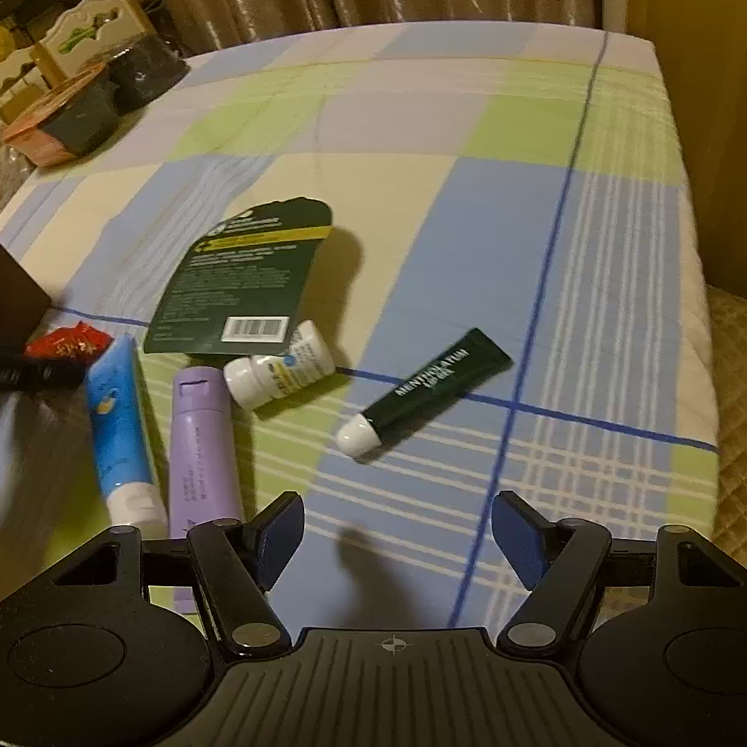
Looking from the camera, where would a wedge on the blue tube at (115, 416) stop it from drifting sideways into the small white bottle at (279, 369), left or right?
right
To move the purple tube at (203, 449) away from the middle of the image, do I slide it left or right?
left
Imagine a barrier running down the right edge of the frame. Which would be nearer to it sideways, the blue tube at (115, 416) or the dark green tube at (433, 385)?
the dark green tube
